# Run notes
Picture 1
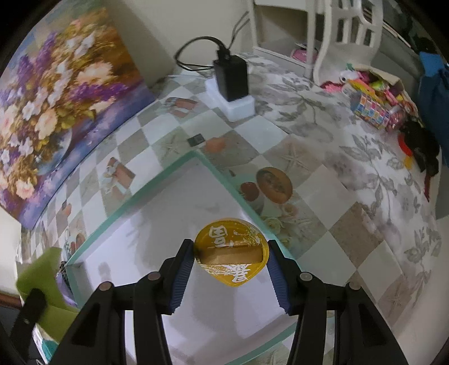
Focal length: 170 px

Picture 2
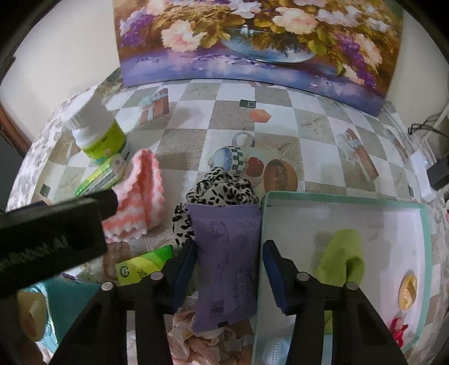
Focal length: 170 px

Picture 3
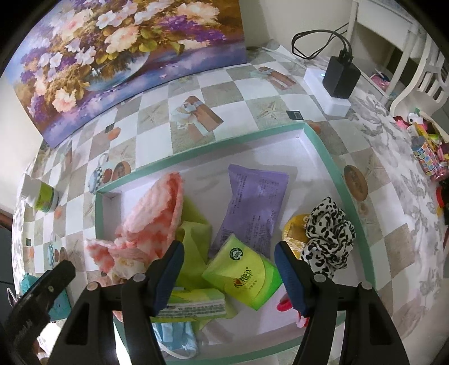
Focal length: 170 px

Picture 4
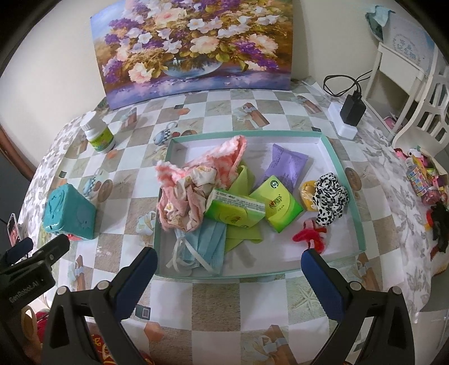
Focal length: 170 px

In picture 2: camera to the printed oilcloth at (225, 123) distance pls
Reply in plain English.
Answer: The distance between the lens and the printed oilcloth at (225, 123) is 22.1 centimetres.
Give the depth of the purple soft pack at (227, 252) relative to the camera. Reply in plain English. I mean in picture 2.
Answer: Seen from the camera, the purple soft pack at (227, 252) lies at a depth of 11.8 centimetres.
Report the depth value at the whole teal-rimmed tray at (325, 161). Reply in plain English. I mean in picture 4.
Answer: The camera sees the whole teal-rimmed tray at (325, 161) at a depth of 28.4 centimetres.
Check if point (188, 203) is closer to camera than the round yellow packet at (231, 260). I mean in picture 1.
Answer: no
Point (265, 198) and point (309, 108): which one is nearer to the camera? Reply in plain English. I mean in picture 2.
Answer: Point (265, 198) and point (309, 108) differ in depth, and the closer of them is point (265, 198).
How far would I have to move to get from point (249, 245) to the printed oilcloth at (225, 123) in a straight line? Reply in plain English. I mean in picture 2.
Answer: The Euclidean distance from point (249, 245) to the printed oilcloth at (225, 123) measures 16.8 centimetres.
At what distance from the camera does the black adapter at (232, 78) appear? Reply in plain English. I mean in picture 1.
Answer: The estimated depth of the black adapter at (232, 78) from the camera is 20.1 centimetres.
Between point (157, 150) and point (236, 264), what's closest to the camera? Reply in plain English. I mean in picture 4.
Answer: Checking point (157, 150) against point (236, 264), the one with less depth is point (236, 264).
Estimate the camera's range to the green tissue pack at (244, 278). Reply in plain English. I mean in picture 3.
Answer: The camera sees the green tissue pack at (244, 278) at a depth of 13.6 centimetres.
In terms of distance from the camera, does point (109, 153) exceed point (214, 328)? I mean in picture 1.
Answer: yes
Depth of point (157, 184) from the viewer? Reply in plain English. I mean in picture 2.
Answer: The distance from the camera to point (157, 184) is 16.5 centimetres.
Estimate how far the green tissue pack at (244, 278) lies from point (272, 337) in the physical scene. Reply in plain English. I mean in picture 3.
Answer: Point (272, 337) and the green tissue pack at (244, 278) are 9.1 centimetres apart.
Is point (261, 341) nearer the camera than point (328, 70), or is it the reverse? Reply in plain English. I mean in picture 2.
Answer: Of the two, point (261, 341) and point (328, 70), the one nearest the camera is point (261, 341).
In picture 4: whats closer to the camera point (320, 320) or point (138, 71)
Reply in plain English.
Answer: Between point (320, 320) and point (138, 71), the one more in the foreground is point (320, 320).
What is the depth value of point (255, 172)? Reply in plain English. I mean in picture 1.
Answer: In camera coordinates, point (255, 172) has a depth of 22.2 centimetres.
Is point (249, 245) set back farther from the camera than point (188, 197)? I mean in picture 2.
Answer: no
